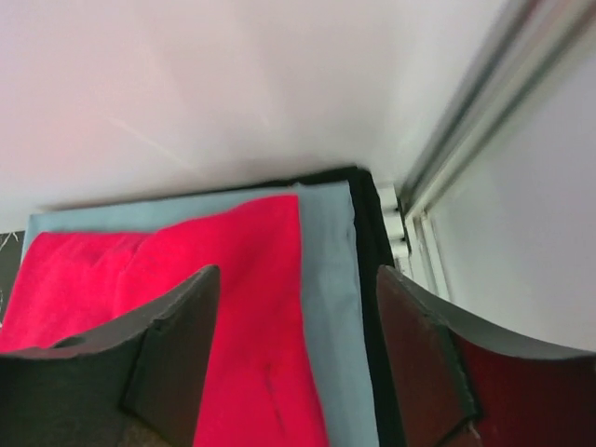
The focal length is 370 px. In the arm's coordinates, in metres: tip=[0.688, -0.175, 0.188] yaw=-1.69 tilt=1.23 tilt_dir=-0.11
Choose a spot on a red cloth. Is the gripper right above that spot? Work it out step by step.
Red cloth: at (79, 279)
Going straight down, the gripper lands at: (301, 305)
Gap right in the picture ≈ -0.151 m
Gap up in the picture ≈ 0.020 m
Picture right, in the arm's axes = (cos(yaw), sin(yaw)) = (cos(-1.69), sin(-1.69)) = (-0.119, -0.993)
Picture up, in the arm's axes = (-sin(yaw), cos(yaw)) = (0.993, -0.119)
Move = gap right × picture right + gap up × picture up = -0.151 × (-0.119, -0.993) + 0.020 × (0.993, -0.119) = (0.038, 0.148) m
Goal = tip + move = (0.688, -0.175) + (0.038, 0.148) = (0.726, -0.027) m
Distance to move = √(0.038² + 0.148²) = 0.153 m
Lined up (within 0.02 m)? 0.153 ≥ 0.02, so no
